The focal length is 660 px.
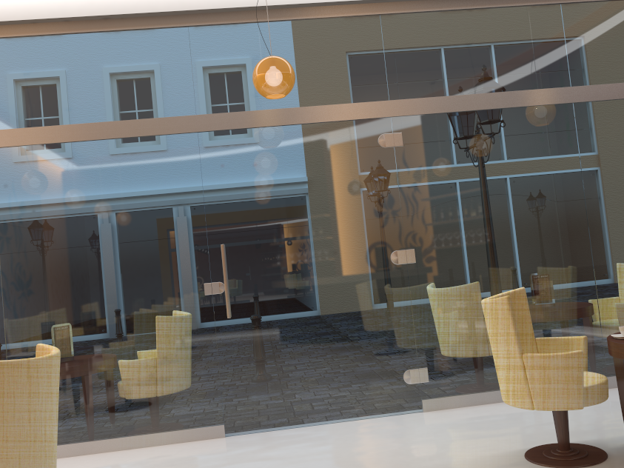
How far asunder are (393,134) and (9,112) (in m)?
3.16

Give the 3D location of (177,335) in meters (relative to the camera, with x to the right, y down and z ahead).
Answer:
(-1.09, 0.82, 5.34)

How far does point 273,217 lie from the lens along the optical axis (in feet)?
17.9

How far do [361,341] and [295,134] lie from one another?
1.81 meters

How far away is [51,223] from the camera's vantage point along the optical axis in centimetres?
531

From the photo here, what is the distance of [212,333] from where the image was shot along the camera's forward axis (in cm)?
537

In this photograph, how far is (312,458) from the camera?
450 cm

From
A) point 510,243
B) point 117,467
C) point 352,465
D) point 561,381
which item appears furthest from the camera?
point 510,243

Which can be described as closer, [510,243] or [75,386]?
[75,386]

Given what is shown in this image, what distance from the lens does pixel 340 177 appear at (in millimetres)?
5529

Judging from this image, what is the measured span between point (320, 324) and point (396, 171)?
1.44 m

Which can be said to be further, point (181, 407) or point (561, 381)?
point (181, 407)

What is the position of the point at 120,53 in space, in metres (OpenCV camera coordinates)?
(-1.58, -1.49, 5.43)

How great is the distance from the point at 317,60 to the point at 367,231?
1.52 m

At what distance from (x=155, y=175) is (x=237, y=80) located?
1.04 meters

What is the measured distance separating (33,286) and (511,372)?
145 inches

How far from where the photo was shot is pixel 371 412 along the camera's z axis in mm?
5439

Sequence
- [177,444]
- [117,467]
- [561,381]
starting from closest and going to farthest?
1. [561,381]
2. [117,467]
3. [177,444]

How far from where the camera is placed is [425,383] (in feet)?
18.0

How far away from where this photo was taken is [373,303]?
5492mm

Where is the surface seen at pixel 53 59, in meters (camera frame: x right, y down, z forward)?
(-2.11, -1.43, 5.38)

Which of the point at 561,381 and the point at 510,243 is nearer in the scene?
the point at 561,381

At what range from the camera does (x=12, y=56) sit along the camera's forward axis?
17.6 feet
